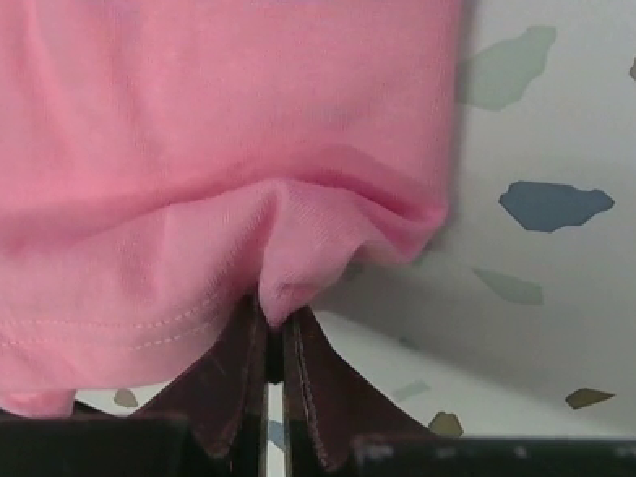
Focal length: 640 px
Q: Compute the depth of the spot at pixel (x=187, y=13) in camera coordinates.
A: 12.6 centimetres
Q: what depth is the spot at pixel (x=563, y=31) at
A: 10.9 centimetres
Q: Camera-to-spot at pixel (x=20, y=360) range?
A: 16.2 centimetres
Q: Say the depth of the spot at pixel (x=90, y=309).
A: 15.3 centimetres
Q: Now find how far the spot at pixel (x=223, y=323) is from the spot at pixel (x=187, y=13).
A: 6.9 centimetres
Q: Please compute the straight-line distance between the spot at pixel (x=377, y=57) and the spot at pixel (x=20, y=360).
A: 11.9 centimetres
